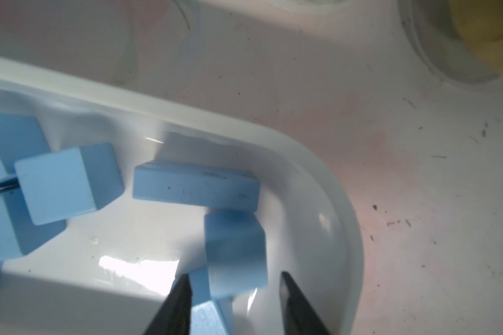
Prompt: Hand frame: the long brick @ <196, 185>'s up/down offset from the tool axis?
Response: up by 3.1cm

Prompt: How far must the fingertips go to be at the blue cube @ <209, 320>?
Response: approx. 3.1cm

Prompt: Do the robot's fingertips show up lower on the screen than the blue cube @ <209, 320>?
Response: no

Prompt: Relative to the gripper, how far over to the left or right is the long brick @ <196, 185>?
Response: left by 1.7cm

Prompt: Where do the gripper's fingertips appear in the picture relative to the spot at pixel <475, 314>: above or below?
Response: above

